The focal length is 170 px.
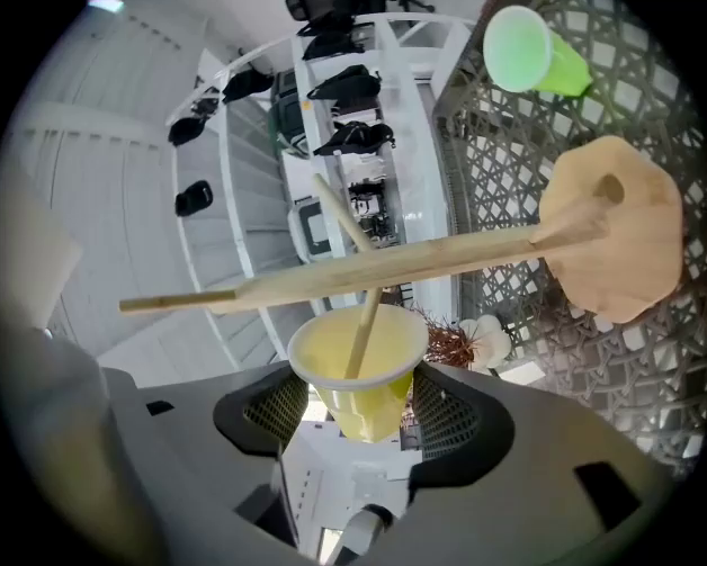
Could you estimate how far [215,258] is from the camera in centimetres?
91.8

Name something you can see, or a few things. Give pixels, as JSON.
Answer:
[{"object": "yellow cup", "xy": [366, 370]}, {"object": "green cup", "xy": [534, 52]}]

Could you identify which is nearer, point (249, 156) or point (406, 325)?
point (406, 325)

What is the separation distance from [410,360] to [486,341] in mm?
280

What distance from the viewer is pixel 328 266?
0.092 meters

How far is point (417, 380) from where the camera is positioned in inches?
3.08

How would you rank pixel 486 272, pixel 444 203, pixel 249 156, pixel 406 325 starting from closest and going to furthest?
1. pixel 406 325
2. pixel 486 272
3. pixel 444 203
4. pixel 249 156

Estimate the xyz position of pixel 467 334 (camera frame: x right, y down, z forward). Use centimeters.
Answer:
(20.2, 9.3, 26.1)

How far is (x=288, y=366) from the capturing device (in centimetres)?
7.8

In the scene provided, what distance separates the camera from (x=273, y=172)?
97.9cm

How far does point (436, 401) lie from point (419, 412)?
22 millimetres

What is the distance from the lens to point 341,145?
0.457m

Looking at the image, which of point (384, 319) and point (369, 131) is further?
point (369, 131)

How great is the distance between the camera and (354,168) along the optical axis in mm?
3581

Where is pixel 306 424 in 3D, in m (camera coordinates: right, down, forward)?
(-1.206, 3.584, 3.525)

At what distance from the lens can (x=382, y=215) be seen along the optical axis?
496.3 centimetres

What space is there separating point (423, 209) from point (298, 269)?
0.707 m

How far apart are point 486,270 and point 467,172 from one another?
0.707 ft
